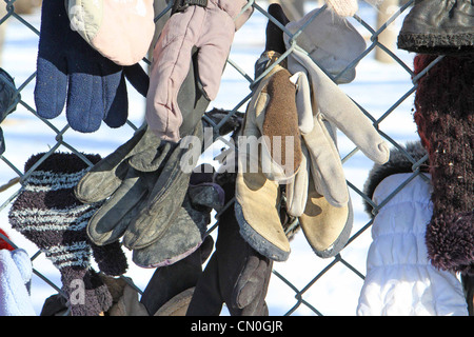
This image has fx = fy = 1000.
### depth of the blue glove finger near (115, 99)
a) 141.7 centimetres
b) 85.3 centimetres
b

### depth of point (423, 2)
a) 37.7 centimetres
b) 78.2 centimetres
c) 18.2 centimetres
b

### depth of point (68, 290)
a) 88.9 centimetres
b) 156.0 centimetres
a

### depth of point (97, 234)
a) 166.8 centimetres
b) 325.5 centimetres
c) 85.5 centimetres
c

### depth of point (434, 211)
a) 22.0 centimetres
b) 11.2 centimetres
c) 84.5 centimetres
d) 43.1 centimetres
c

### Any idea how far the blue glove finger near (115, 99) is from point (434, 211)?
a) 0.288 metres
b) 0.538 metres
a

